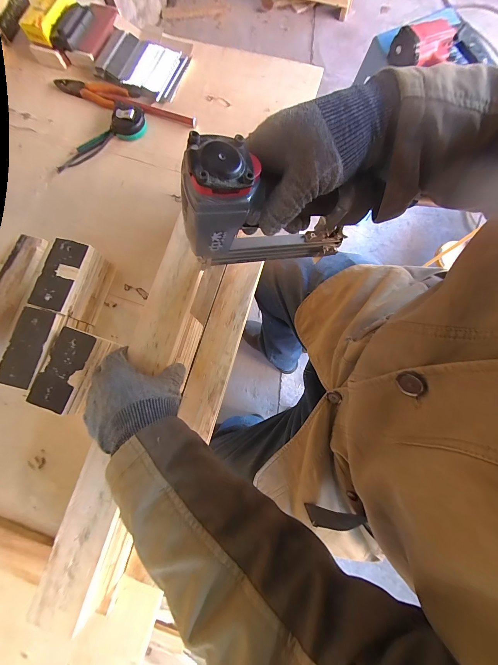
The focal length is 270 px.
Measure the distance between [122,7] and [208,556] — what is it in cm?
180.3

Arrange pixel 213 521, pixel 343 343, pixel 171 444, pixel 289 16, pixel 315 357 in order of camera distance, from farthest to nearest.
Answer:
pixel 289 16 > pixel 315 357 > pixel 343 343 > pixel 171 444 > pixel 213 521

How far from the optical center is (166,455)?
0.239 m

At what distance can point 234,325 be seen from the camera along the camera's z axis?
0.459 metres

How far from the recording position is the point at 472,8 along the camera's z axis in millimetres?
1194

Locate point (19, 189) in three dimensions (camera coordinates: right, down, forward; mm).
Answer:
(-459, -286, 532)

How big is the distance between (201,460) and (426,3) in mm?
2038

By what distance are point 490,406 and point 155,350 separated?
1.076ft

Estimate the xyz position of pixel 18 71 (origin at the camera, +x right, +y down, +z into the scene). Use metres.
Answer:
(-0.518, -0.587, 0.598)

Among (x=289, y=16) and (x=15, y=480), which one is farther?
(x=289, y=16)

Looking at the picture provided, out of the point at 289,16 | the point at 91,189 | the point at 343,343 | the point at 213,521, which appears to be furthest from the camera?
the point at 289,16

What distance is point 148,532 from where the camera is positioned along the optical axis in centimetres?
21.8

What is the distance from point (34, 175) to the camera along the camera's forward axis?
541 mm

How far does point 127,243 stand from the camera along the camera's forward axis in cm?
52.1

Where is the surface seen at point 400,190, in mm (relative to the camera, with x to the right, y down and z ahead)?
(148, -138, 260)

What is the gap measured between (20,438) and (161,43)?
0.836m

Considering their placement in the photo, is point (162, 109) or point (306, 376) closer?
point (306, 376)

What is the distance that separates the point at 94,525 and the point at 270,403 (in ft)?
2.485

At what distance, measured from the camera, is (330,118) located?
0.696 ft

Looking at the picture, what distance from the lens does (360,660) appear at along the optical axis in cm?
16.1

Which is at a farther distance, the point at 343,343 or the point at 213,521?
the point at 343,343

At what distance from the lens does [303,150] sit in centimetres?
22.1

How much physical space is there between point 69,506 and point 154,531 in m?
0.169
